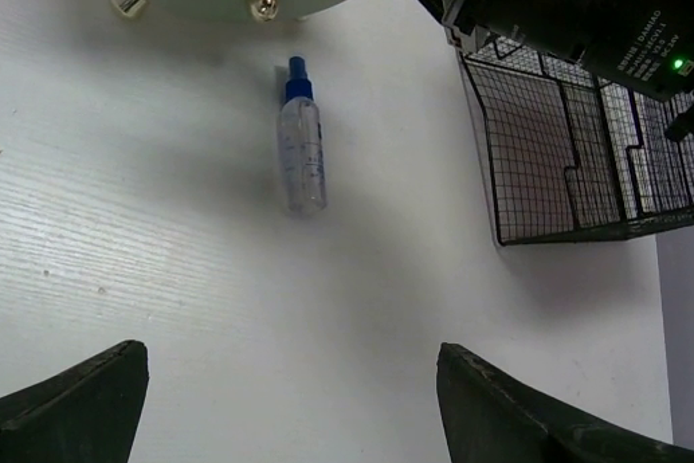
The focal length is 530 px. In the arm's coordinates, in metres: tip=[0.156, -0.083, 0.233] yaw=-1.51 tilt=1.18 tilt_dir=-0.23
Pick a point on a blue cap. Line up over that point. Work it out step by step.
Blue cap: at (298, 87)
Spot straight below the gripper: (95, 379)
Gap right in the picture ~ 0.132 m
Gap up in the picture ~ 0.237 m
Picture right, in the arm's axes = (cos(yaw), sin(yaw)) = (cos(-1.51), sin(-1.51)) = (0.061, -0.998)
Picture up, in the arm's axes = (-sin(yaw), cos(yaw)) = (0.998, 0.061)
Move = gap right * picture right + gap up * picture up = 0.132 * (0.061, -0.998) + 0.237 * (0.998, 0.061) = (0.245, -0.117) m
Target = tip + move = (0.156, -0.083) + (0.245, -0.117) = (0.401, -0.200) m
Length of the move = sqrt(0.245**2 + (-0.117)**2) = 0.272 m
Lined up already (within 0.02 m)? 0.272 >= 0.02, so no
